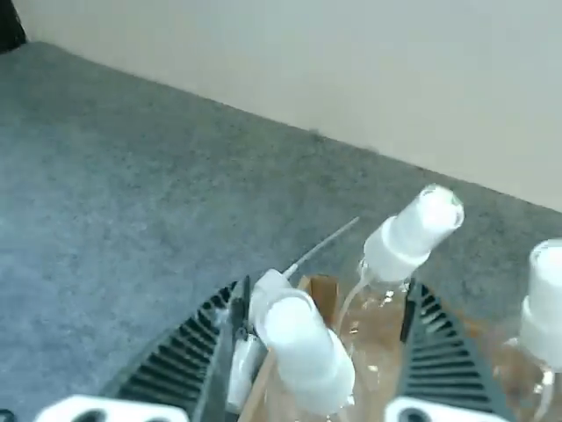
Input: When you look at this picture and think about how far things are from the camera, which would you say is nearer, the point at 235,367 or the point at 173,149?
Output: the point at 235,367
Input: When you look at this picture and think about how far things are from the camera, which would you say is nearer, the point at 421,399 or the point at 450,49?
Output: the point at 421,399
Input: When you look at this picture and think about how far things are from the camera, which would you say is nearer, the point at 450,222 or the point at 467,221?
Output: the point at 450,222
